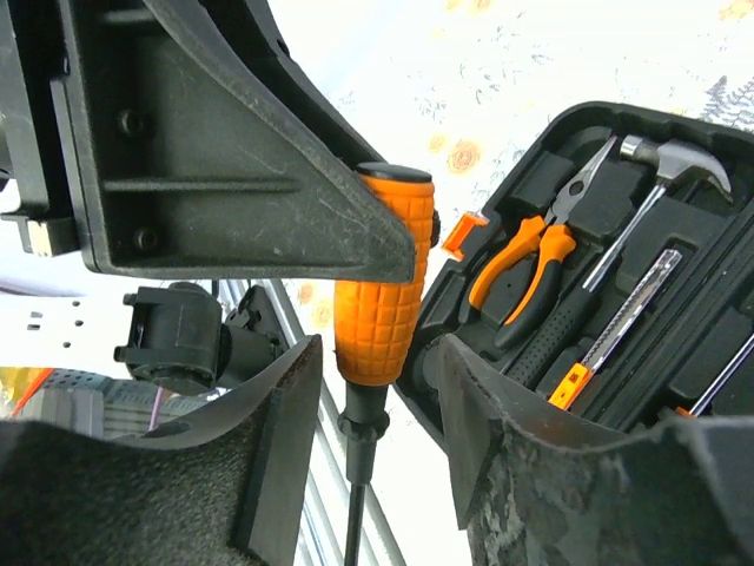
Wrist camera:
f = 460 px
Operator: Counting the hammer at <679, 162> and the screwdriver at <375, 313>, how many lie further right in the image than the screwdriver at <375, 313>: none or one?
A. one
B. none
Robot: A
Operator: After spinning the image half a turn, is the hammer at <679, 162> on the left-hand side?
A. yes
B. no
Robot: A
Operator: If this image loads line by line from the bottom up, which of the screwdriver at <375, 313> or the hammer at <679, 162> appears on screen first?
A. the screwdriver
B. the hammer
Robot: A
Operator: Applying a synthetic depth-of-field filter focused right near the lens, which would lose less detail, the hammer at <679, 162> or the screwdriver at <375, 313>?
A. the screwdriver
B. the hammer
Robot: A
